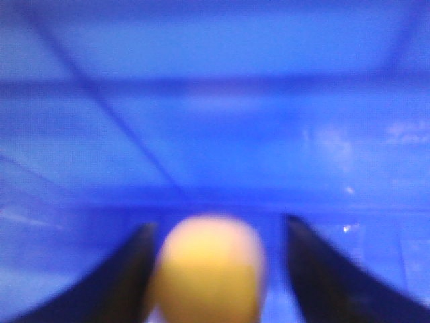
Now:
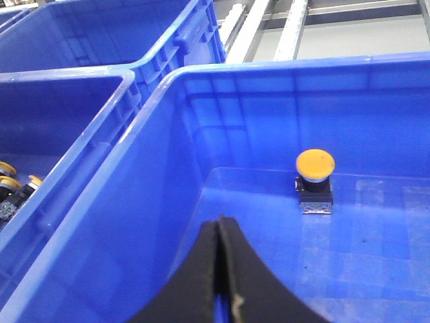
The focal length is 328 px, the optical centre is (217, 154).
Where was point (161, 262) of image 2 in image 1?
out of view
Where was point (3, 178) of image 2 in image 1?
out of view
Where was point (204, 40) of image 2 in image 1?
out of view
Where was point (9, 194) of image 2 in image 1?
out of view
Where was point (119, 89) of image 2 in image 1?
out of view
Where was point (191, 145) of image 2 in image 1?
out of view
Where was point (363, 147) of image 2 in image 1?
[322, 197]
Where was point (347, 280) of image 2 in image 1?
out of view
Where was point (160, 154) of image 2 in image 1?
out of view
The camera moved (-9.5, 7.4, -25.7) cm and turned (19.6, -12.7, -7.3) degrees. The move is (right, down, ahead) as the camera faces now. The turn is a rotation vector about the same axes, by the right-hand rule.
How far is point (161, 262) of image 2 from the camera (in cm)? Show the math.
Match in image 1: out of view, so can't triangulate
Estimated depth ~ 35.0 cm
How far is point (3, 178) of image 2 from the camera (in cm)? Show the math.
Match in image 1: out of view, so can't triangulate
Estimated depth ~ 48.8 cm
